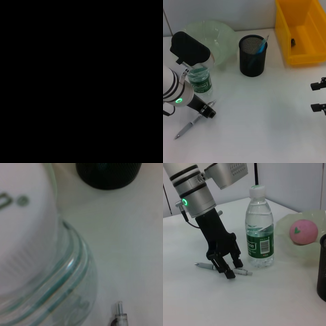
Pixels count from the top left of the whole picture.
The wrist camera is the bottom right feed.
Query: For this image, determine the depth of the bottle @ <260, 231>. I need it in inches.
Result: approximately 16.6in
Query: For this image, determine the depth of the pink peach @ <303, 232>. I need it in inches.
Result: approximately 19.8in
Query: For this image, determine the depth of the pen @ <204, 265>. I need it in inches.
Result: approximately 20.1in
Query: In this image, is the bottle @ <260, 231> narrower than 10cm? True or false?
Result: true
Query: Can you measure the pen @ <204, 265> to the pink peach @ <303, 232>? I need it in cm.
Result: approximately 25.7cm
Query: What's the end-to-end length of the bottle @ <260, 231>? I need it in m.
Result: approximately 0.178m
